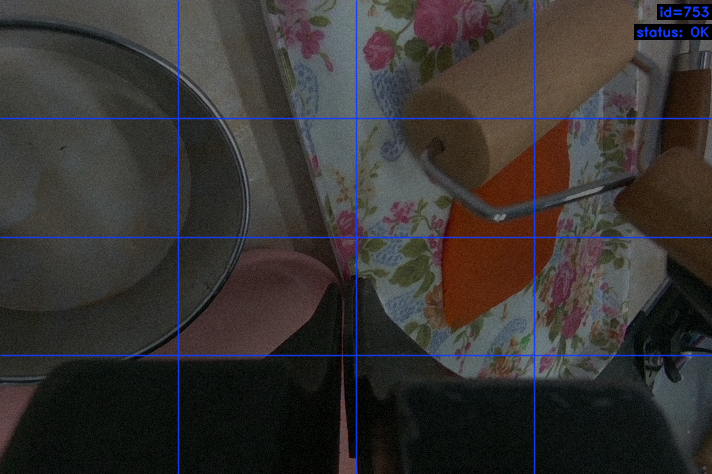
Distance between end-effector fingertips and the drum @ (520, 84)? The drum @ (520, 84) sits 0.087 meters from the gripper's fingertips.
